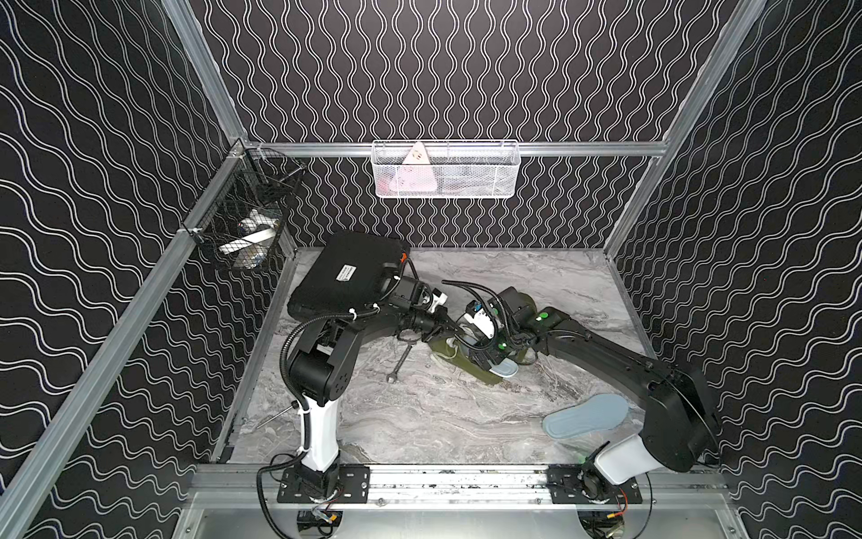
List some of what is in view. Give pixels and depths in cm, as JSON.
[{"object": "black wire basket", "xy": [240, 215], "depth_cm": 96.2}, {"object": "white wire basket", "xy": [456, 169], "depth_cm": 130.2}, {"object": "white items in black basket", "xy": [257, 228], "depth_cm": 86.8}, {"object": "black tool case", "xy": [345, 279], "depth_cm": 104.9}, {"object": "pink triangle card", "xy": [415, 173], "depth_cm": 88.1}]
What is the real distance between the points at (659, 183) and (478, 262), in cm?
59.8
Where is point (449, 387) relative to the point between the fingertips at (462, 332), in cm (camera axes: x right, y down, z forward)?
-3.6, 14.7, -0.8
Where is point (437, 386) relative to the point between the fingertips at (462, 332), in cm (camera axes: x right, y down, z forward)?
-6.8, 14.5, -0.5
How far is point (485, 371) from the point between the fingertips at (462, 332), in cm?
16.7
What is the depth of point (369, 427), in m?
0.85
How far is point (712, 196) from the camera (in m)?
0.80
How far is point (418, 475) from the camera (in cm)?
78.2
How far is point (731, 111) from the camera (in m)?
0.76
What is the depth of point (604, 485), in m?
0.66
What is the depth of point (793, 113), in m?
0.62
